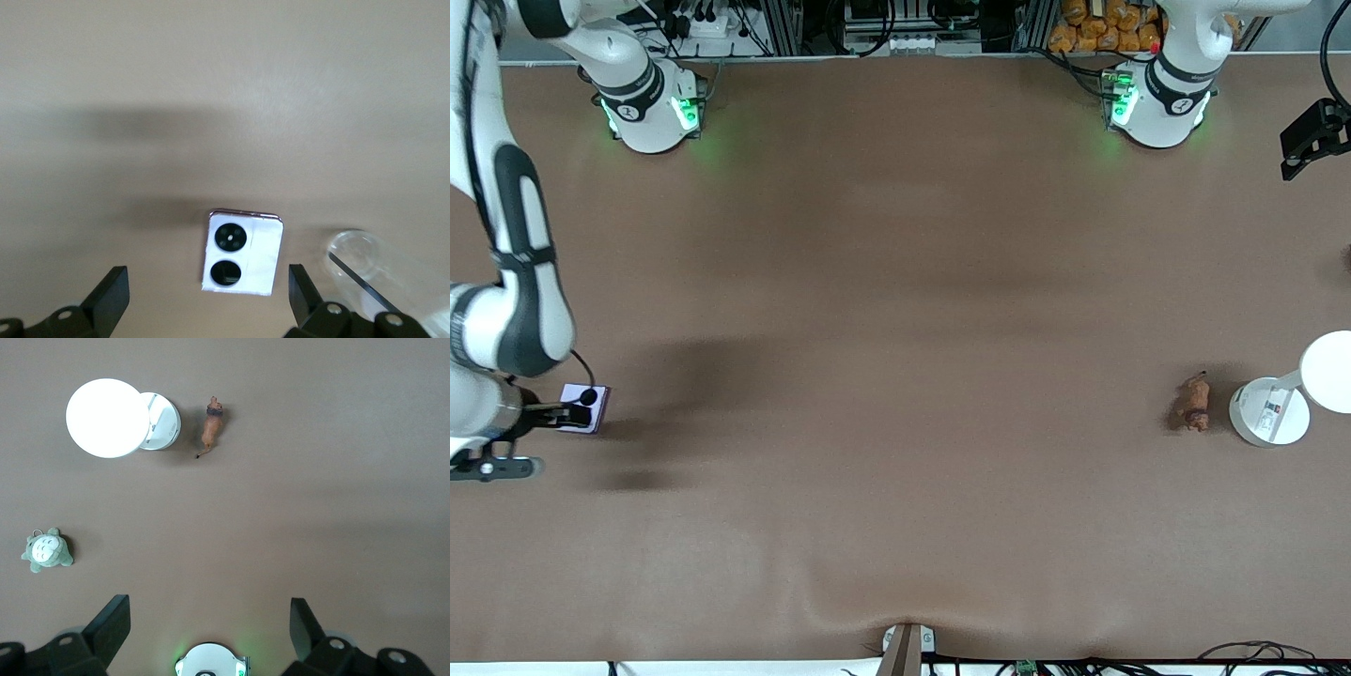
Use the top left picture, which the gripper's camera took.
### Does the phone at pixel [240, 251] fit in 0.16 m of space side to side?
yes

